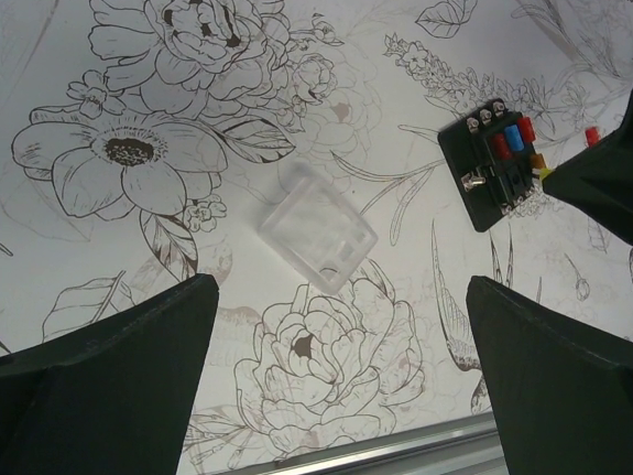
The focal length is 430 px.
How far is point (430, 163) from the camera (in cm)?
31.7
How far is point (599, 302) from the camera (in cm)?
41.8
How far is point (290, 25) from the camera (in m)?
0.26
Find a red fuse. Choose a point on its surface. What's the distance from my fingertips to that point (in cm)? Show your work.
Where the fingertips would meet: pixel (328, 283), depth ≈ 15.0 cm
Red fuse: pixel (501, 150), depth ≈ 31.1 cm
Forward = object depth - fingertip depth = 31.1 - 15.0 = 16.1 cm
Right of the fingertips ≈ 11.8 cm
Down from the fingertips ≈ -7.7 cm
Distance = sqrt(forward^2 + right^2 + down^2) = sqrt(16.1^2 + 11.8^2 + (-7.7)^2) = 21.4 cm
